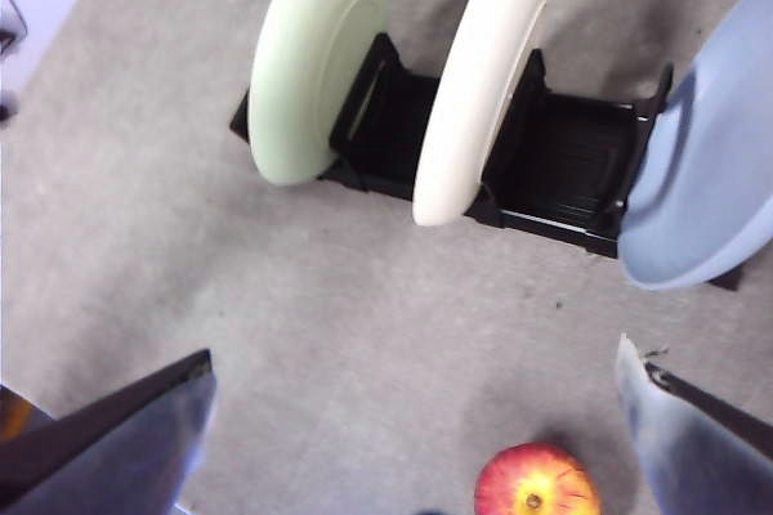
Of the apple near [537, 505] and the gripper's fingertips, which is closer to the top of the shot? the gripper's fingertips
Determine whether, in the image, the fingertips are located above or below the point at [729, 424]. above
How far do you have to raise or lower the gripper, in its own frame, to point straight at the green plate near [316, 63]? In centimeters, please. up by 5.0
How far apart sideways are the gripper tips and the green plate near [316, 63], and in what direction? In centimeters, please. left by 7.3
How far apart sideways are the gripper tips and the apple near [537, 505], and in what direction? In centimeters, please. right by 1.3
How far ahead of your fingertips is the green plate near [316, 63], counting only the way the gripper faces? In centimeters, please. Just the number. 31.2
